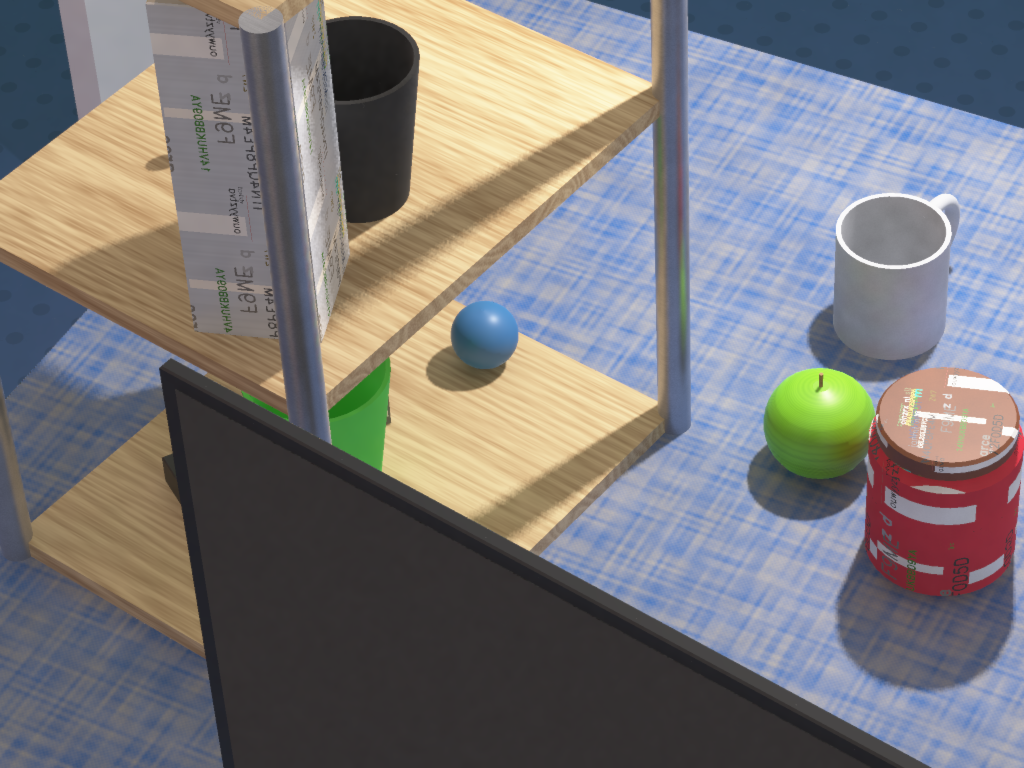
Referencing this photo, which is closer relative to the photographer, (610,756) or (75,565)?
(610,756)

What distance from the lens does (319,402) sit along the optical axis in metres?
1.695

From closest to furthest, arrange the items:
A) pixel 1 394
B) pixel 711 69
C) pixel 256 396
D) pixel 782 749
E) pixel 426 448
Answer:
1. pixel 782 749
2. pixel 256 396
3. pixel 1 394
4. pixel 426 448
5. pixel 711 69

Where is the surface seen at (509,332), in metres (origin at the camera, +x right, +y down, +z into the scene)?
(-0.002, -0.032, 2.070)

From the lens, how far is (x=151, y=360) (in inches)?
83.83

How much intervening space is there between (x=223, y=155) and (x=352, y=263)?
0.482ft

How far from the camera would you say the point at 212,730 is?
6.244 ft

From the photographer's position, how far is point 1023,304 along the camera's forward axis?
2.132 metres

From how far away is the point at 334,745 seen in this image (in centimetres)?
158.5

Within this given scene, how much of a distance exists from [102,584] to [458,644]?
0.561 m

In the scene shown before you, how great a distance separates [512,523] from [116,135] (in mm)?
338

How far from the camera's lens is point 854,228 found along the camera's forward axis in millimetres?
2103

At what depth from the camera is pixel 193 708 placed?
6.286 ft

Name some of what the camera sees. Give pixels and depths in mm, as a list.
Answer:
- box (230, 167): 1670 mm
- mug (893, 273): 2049 mm

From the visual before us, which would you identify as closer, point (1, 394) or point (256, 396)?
point (256, 396)

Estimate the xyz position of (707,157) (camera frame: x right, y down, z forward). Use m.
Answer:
(0.132, -0.153, 2.251)

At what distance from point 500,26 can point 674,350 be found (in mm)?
228

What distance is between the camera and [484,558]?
140.2 centimetres
